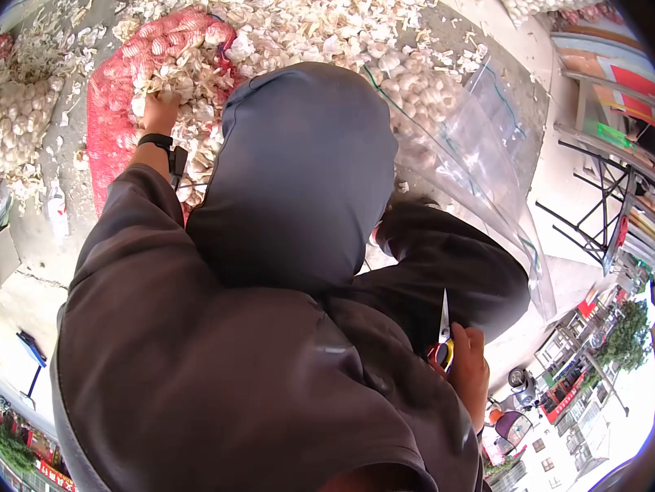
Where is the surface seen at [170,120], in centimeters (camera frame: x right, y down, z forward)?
(-28.9, -23.4, 36.0)

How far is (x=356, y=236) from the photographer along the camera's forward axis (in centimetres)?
23.4

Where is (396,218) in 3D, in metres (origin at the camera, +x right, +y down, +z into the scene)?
(0.196, -0.076, 0.689)

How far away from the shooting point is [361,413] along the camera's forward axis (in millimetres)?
132

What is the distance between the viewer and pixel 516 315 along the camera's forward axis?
0.345 m

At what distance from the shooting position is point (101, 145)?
14.79 inches

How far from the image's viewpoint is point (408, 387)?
0.691 feet

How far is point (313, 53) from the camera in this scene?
0.455 m

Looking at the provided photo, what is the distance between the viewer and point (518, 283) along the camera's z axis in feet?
1.081

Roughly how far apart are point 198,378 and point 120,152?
24.29 inches

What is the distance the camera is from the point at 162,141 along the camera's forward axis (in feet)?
1.069

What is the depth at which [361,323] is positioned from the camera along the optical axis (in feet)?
0.809

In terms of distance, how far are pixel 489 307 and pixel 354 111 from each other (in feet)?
1.166

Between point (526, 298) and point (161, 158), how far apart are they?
0.660 m

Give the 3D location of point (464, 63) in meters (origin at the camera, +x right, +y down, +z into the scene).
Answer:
(0.443, -0.568, 0.546)
